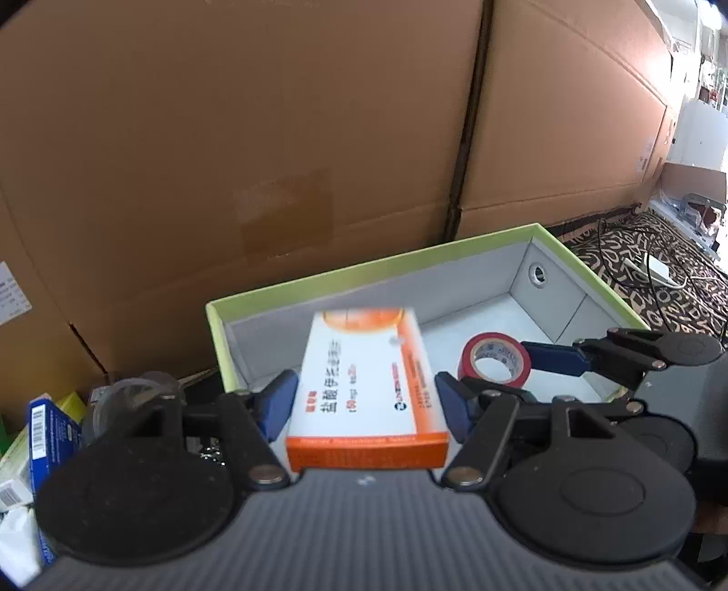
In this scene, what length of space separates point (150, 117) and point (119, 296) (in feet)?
0.388

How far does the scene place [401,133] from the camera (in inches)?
9.05

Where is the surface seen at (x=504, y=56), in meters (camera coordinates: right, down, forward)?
(0.118, -0.201, 0.213)

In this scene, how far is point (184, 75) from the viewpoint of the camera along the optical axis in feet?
0.423

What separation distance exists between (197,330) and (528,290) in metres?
0.303

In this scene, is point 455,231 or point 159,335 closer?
point 159,335

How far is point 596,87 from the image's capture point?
11.51 inches

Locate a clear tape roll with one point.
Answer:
[128, 400]

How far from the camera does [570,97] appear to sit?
28.3cm

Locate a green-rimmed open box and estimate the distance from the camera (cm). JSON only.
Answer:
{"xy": [364, 268], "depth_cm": 22.2}

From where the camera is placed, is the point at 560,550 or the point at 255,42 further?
the point at 255,42

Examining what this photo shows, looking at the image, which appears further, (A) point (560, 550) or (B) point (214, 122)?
(B) point (214, 122)

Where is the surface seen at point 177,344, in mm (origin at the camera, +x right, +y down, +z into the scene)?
(-146, 38, 234)

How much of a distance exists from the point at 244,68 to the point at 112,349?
0.698 ft

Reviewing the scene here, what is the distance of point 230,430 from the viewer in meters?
0.076

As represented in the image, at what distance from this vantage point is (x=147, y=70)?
115mm

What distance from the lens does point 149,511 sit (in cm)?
4.1

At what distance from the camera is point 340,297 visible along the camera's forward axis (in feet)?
0.745

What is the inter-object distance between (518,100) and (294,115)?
0.214m
